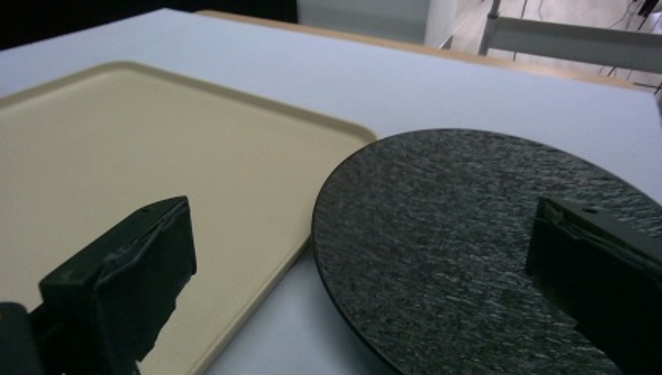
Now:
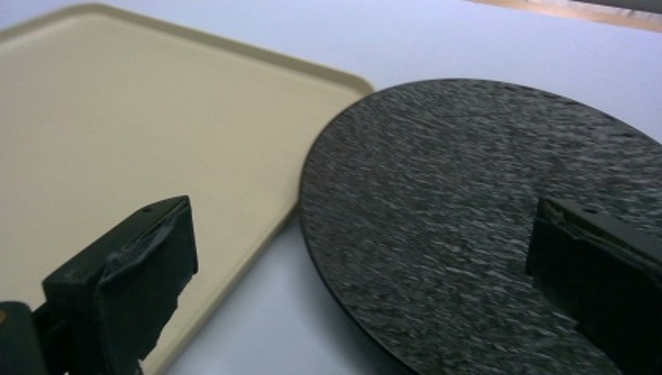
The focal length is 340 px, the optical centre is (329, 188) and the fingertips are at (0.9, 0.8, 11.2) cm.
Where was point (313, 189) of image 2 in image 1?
[324, 225]
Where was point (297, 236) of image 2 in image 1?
[310, 267]
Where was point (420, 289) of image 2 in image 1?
[423, 315]
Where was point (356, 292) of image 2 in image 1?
[365, 316]
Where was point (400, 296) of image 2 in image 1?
[405, 321]
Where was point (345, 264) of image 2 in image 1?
[355, 292]
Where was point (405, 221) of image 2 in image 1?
[407, 254]
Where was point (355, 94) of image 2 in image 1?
[360, 142]
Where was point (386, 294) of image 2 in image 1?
[392, 319]
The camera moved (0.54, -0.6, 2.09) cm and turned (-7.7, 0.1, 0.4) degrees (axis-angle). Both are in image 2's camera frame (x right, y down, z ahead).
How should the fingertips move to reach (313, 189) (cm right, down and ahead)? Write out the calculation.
Match in image 1: (324, 225)
Lens distortion: small
Without the rotation = (324, 225) rotated by (7.7, -0.1, -0.4) degrees = (324, 179)
Parallax in x = 324 - 313 = 11 px
Pixels from centre = 324 - 329 = -5 px
Depth = (focal length · move right - pixels from centre · move ahead) / parallax = (340 · 0.54 - (-5) · 2.09) / 11 = (183.6 - (-10.45)) / 11 = 194.05 / 11 = 17.6 cm
Right of the camera = (x - centre x) · depth / focal length = (313 - 329) · 17.6 / 340 = -0.8 cm
Down from the camera = (y - centre y) · depth / focal length = (189 - 188) · 17.6 / 340 = 0.1 cm
Offset = (right, down, depth) - fingertips = (-0.8, 0.1, 17.6) - (0.9, 0.8, 11.2) = (-1.7, -0.7, 6.4) cm
Between the fingers? no
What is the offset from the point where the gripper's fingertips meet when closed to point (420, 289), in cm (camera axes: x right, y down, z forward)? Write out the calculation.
Match in image 1: (423, 315)
Lens distortion: small
Without the rotation = (423, 315) rotated by (7.7, -0.1, -0.4) degrees = (419, 264)
Parallax in y = 264 - 289 = -25 px
Pixels from centre = 264 - 188 = 76 px
Depth = (focal length · move down - pixels from centre · move ahead) / parallax = (340 · (-0.6) - 76 · 2.09) / (-25) = (-204 - 158.84) / (-25) = -362.84 / (-25) = 14.5 cm
Right of the camera = (x - centre x) · depth / focal length = (420 - 329) · 14.5 / 340 = 3.9 cm
Down from the camera = (y - centre y) · depth / focal length = (289 - 188) · 14.5 / 340 = 4.3 cm
Offset = (right, down, depth) - fingertips = (3.9, 4.3, 14.5) - (0.9, 0.8, 11.2) = (3.0, 3.5, 3.3) cm
Between the fingers? no
